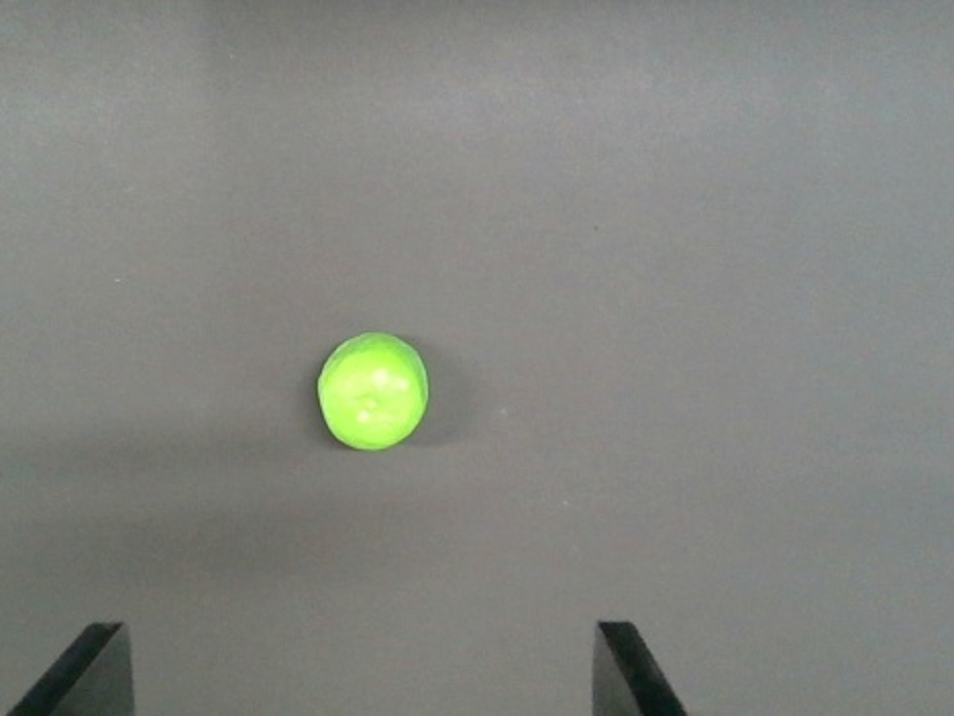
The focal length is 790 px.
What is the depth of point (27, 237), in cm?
55.5
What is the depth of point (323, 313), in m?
0.57
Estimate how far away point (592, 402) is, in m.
0.58
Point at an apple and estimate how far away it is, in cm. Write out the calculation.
Location: (372, 390)
Endpoints: (373, 333), (373, 449)
Size in the image = 449 - 333 = 116 px
True size ≈ 7.8 cm
Depth = focal length · true size / size in the image = 790 · 7.8 / 116 = 53.1 cm
